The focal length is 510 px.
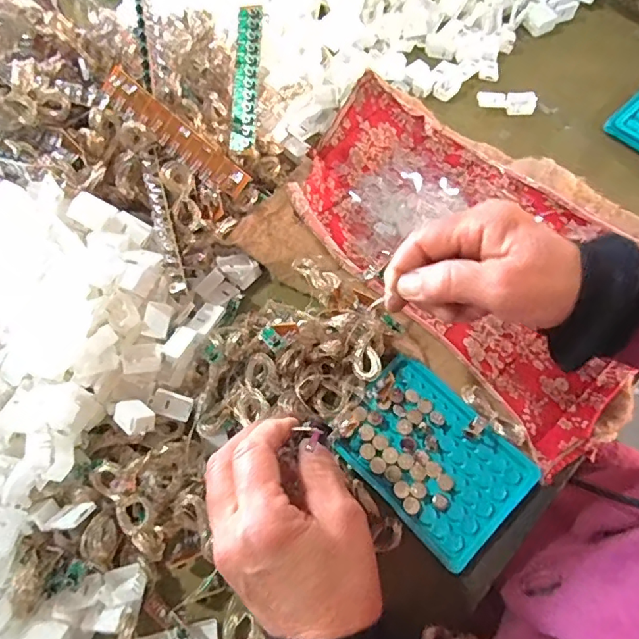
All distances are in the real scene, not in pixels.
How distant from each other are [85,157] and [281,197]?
6.14 inches

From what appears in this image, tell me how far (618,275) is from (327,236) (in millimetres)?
224

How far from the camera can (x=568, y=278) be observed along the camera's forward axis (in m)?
0.265

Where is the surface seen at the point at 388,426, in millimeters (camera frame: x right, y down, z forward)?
(51, 80, 375)

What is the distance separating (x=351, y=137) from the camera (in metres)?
0.479

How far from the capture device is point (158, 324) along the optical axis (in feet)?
1.162

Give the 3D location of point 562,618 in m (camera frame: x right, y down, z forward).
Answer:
(0.135, 0.167, 0.282)

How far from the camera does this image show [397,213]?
0.441 m

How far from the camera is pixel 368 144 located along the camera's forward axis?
0.476 m

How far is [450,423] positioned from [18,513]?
0.963 ft

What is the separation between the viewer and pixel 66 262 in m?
0.353

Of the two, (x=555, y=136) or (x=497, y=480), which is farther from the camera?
(x=555, y=136)

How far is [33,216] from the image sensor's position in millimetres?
367

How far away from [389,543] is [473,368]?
5.52 inches

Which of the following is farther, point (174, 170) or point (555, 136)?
point (555, 136)

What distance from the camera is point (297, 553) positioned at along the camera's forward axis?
24.1 centimetres

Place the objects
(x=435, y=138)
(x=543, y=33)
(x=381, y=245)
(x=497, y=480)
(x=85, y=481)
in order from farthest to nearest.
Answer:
(x=543, y=33) > (x=435, y=138) > (x=381, y=245) > (x=497, y=480) > (x=85, y=481)

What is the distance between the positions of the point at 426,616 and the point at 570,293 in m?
0.244

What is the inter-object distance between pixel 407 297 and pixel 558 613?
0.201 m

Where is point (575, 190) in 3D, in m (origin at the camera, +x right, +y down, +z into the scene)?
(0.224, -0.113, 0.442)

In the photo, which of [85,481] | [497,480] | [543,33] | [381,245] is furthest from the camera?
[543,33]

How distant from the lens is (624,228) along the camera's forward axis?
430 millimetres

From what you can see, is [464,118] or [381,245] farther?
[464,118]
